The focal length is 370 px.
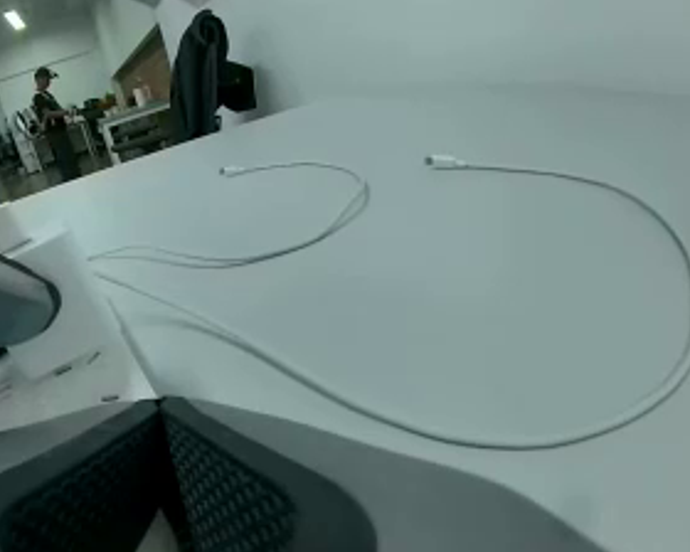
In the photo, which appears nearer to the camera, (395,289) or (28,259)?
(28,259)

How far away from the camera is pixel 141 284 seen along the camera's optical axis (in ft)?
0.806

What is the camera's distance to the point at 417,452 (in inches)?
5.64

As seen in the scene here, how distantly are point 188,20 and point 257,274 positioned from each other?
2.742 meters

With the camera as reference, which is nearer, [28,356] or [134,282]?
[28,356]

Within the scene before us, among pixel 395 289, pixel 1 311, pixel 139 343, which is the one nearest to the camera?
pixel 1 311

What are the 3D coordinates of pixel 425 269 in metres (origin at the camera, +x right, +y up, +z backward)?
(0.049, 0.003, -0.243)

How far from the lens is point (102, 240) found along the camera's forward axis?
321 millimetres

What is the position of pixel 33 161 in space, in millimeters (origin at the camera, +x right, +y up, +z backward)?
(-3566, 1332, -3154)

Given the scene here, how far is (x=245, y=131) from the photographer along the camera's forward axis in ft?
2.348

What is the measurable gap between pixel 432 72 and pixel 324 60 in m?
0.536

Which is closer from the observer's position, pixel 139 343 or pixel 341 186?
pixel 139 343

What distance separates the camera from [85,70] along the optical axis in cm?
332.2

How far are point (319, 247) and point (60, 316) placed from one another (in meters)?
0.191

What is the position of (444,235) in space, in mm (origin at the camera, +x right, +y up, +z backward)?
(70, 27, -276)

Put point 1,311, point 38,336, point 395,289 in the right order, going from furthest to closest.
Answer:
point 395,289, point 38,336, point 1,311

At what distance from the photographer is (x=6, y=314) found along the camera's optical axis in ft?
0.272

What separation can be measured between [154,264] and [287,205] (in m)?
0.138

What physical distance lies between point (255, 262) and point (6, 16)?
535.6 centimetres

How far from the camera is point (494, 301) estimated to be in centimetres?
21.2

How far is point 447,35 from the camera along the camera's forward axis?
3.077ft

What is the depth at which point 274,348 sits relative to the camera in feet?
0.629

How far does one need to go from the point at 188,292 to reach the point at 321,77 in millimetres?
1443
